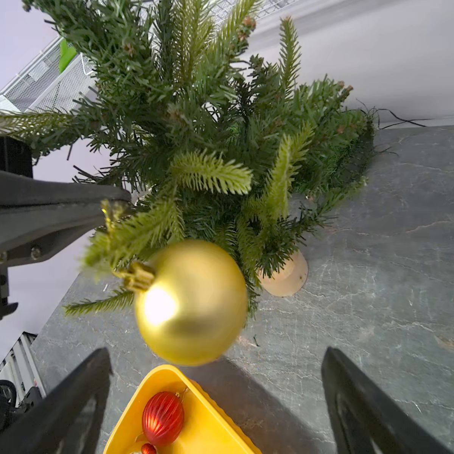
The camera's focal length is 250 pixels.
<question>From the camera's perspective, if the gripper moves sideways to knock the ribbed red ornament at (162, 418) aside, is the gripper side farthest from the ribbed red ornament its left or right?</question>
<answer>right</answer>
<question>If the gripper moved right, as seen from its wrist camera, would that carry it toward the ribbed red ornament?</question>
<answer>no</answer>
